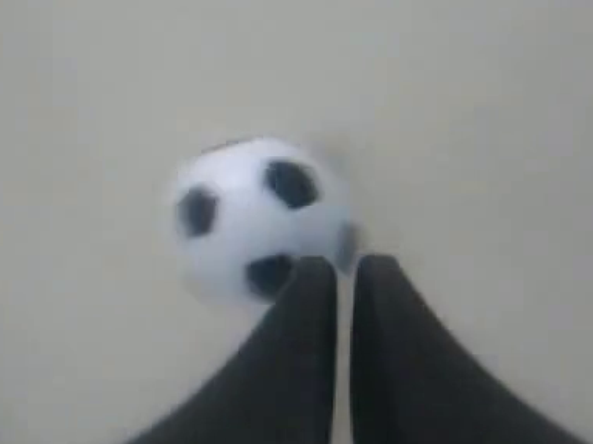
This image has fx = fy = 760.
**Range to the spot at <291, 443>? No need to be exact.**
around 7 centimetres

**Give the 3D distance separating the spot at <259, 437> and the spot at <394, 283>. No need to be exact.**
around 4 centimetres

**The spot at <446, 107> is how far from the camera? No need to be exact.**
around 15 centimetres

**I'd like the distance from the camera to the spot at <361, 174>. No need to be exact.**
around 17 centimetres

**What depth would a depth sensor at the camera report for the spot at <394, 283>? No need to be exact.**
around 11 centimetres

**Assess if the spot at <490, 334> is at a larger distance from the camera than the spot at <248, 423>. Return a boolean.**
true

